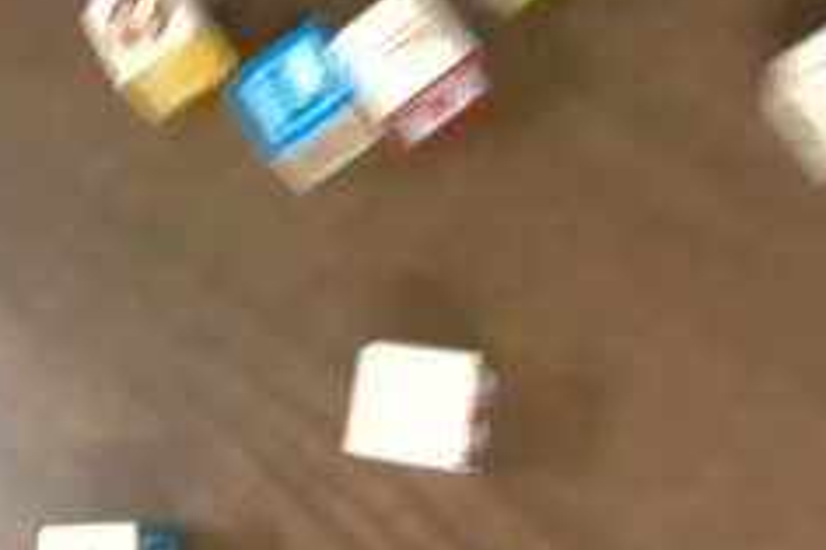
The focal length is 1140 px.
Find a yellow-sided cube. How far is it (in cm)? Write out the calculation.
Location: (162, 47)
Edge pixels: (109, 69), (200, 9)
Size in the image = √((200 - 109)² + (69 - 9)²) = 109 px
Actual size ≈ 3.4 cm
Depth = focal length × actual size / size in the image = 1140 × 3.4 / 109 = 35.6 cm
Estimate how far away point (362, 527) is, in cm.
33.5
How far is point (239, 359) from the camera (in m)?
0.355
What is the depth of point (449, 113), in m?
0.346
